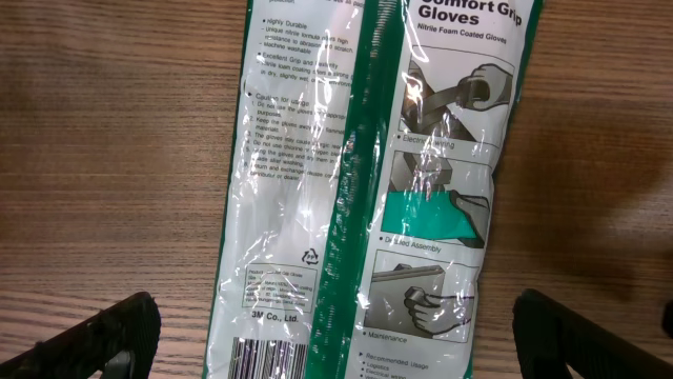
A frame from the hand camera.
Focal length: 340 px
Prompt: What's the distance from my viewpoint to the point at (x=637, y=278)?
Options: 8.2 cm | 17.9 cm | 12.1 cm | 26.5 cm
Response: 17.9 cm

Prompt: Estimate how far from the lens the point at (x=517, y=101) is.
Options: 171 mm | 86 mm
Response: 171 mm

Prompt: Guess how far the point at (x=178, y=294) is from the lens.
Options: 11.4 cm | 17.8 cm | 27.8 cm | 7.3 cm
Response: 17.8 cm

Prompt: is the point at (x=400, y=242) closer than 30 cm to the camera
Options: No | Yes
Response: Yes

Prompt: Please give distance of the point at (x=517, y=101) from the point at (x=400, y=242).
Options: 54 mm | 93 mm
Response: 93 mm

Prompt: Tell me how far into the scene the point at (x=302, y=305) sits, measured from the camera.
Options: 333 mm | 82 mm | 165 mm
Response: 165 mm

